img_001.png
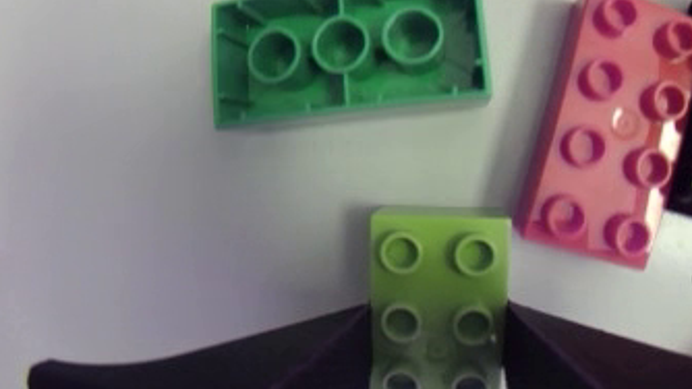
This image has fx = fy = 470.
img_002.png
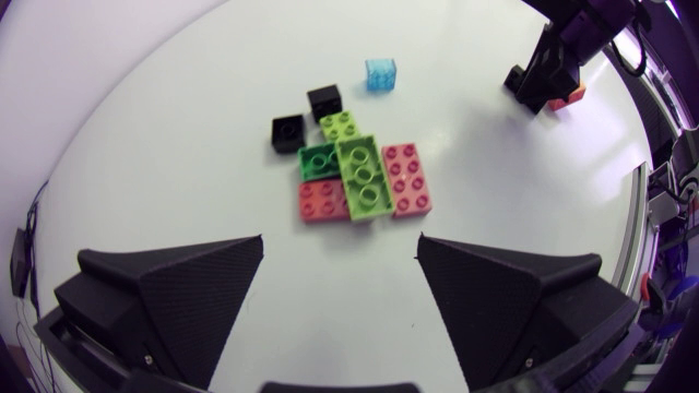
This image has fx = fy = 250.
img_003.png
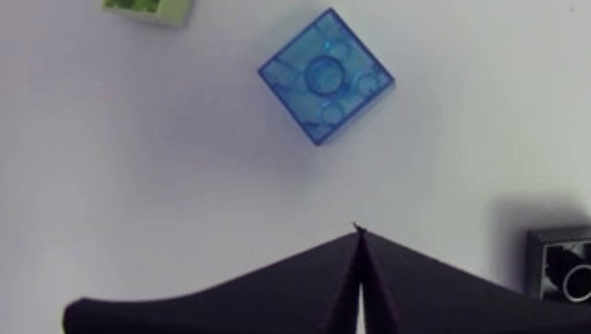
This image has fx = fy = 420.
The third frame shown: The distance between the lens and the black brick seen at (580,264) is 11.3 cm.
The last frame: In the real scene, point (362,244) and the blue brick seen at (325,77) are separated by 5.3 cm, point to point.
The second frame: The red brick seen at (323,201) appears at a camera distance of 20.0 cm.
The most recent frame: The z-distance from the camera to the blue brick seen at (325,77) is 13.1 cm.
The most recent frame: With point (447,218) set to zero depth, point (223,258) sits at 2.4 cm.
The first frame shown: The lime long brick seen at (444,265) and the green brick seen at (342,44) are 5.6 cm apart.
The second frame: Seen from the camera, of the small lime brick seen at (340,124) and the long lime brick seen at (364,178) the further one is the small lime brick.
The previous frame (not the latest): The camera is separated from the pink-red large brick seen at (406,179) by 20.0 cm.
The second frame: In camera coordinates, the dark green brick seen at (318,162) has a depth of 21.7 cm.
